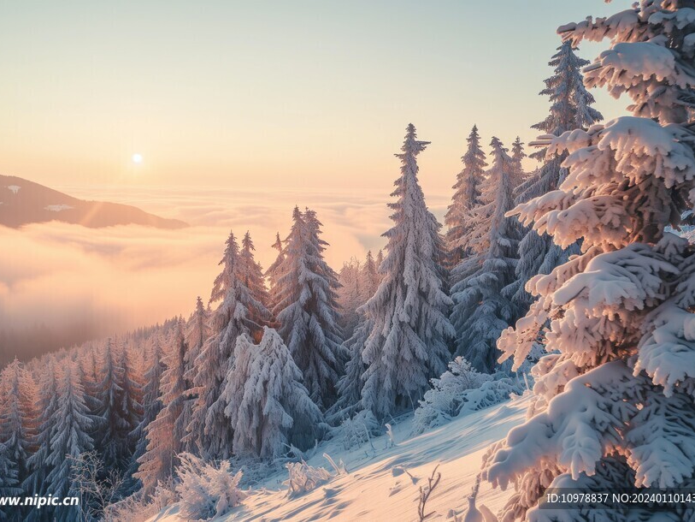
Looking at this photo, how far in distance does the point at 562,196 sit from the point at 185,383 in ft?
99.5

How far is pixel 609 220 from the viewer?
430cm

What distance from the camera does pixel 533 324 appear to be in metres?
4.76

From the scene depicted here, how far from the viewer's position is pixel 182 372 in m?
30.4

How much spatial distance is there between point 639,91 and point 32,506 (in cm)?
5311

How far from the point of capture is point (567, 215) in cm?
427

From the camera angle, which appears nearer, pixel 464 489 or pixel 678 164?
pixel 678 164

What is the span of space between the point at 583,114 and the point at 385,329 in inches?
536

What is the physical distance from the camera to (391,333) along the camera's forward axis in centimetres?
2411

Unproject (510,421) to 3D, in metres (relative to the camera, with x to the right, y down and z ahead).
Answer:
(3.13, 3.07, 9.26)

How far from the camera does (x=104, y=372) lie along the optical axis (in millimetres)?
45473

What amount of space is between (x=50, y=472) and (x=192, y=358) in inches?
852

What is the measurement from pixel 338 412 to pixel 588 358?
22569mm

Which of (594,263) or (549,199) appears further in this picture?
(549,199)

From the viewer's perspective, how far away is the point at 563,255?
21.9 meters

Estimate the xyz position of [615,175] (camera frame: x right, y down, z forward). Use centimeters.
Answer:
(240, -76, 436)

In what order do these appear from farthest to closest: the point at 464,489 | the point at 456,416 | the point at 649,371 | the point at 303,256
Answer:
the point at 303,256 > the point at 456,416 > the point at 464,489 > the point at 649,371

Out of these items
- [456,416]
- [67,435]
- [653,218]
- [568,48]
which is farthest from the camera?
[67,435]

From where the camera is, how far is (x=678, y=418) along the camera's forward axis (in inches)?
143

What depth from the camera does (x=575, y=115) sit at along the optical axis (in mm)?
22690

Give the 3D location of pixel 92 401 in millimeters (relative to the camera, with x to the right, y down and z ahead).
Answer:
(-24398, 13467, 45260)

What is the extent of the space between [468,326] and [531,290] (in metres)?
21.6
